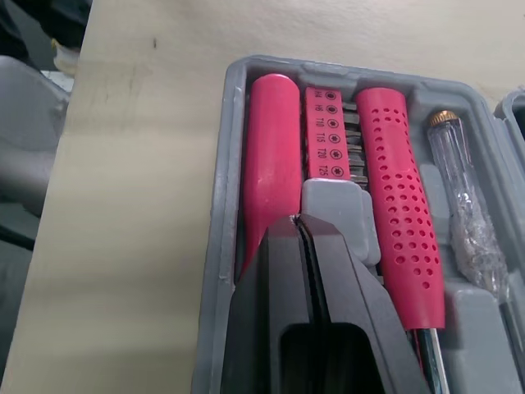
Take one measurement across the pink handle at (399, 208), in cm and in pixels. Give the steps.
True size ≈ 2.0 cm
Edge pixels: (374, 212), (426, 204)
Apparent size = √((426 - 374)² + (212 - 204)²) = 53 px
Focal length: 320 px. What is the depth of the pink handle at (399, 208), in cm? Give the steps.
Depth = focal length · true size / apparent size = 320 · 2.0 / 53 = 12.1 cm
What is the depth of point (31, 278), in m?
0.11
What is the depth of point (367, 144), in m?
0.14
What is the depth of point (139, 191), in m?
0.13
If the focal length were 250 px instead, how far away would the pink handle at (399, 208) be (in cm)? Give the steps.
Depth = focal length · true size / apparent size = 250 · 2.0 / 53 = 9.4 cm
